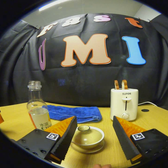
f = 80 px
**What's the camera's distance to the folded blue cloth near 74,113? Measure in m.**
0.370 metres

**please estimate depth for the bottle near 38,109
Measure in m.**
0.157 metres

**Tell me how far into the scene the surface at 78,37 sits, measured from the camera. Measure in m.**
0.530 metres

